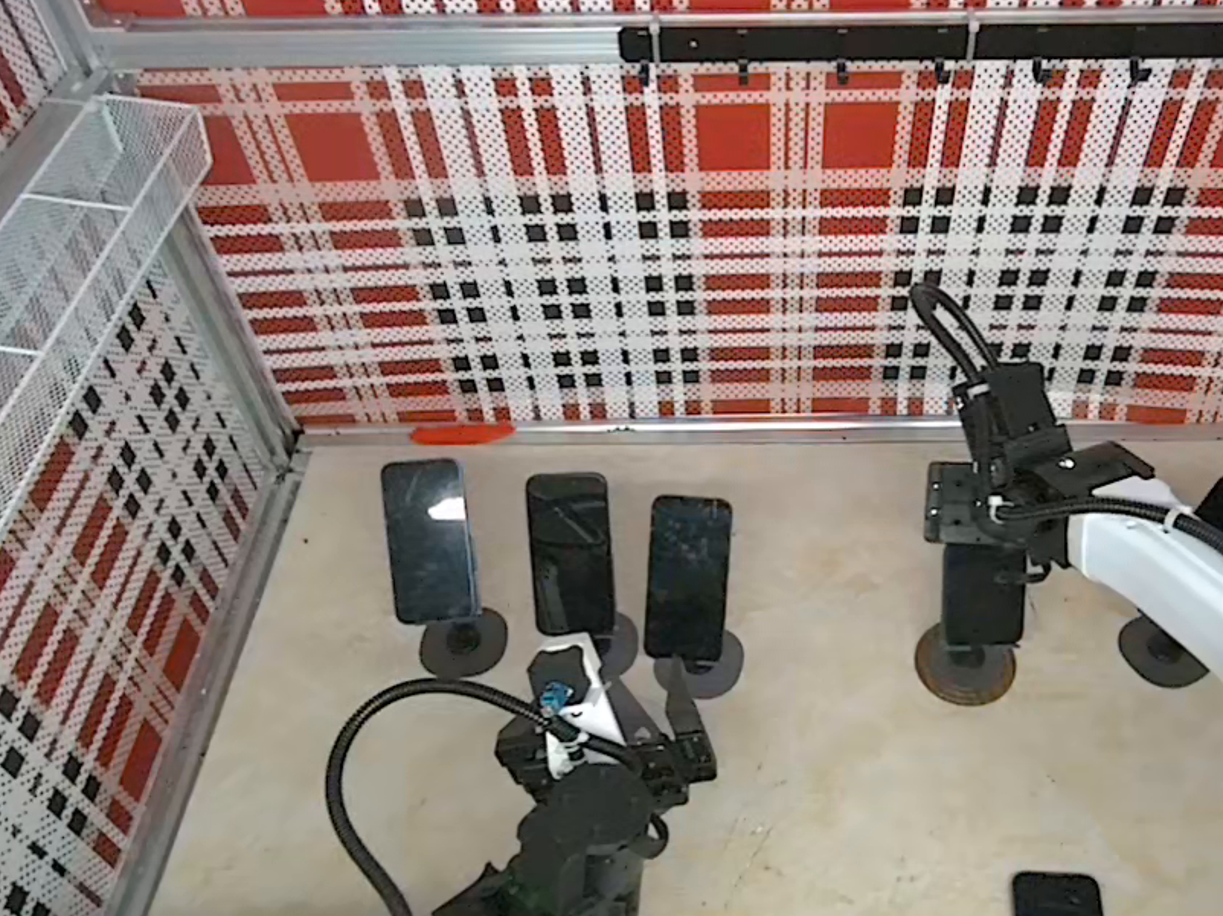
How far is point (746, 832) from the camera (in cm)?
93.9
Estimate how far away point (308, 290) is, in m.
1.132
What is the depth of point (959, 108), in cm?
99.3
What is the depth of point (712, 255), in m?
1.117
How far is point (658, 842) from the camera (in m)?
0.614
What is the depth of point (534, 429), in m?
1.289
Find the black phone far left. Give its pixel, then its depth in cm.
(415, 490), 99.4 cm
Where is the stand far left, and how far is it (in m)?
(465, 648), 1.041 m
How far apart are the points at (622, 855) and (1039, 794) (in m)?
0.473
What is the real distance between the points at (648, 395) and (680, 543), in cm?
34.7
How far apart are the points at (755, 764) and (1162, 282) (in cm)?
64.5
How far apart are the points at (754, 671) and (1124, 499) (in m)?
0.453
